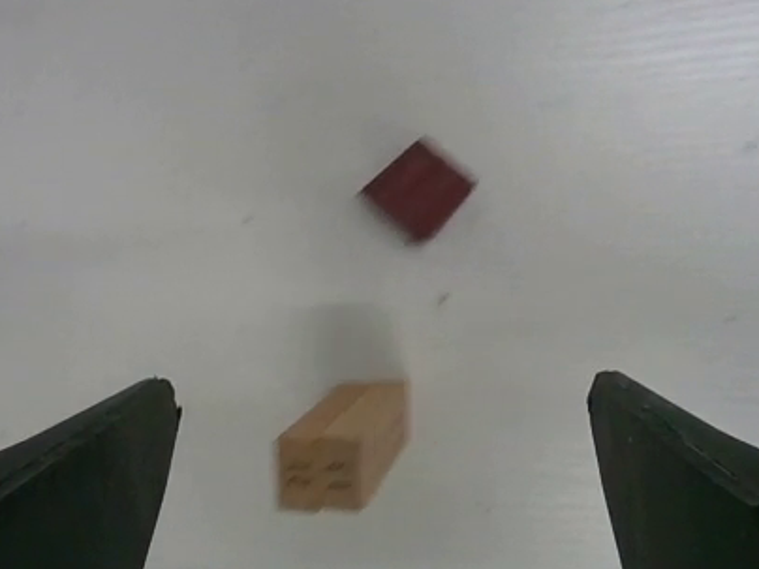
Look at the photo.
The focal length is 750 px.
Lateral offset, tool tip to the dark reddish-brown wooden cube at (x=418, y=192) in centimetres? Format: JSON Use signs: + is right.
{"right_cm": 1}
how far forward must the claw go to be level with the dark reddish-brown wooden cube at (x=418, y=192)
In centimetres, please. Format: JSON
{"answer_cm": 13}
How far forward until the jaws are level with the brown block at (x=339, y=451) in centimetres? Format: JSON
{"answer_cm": 3}
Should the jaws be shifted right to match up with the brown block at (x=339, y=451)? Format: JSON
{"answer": false}
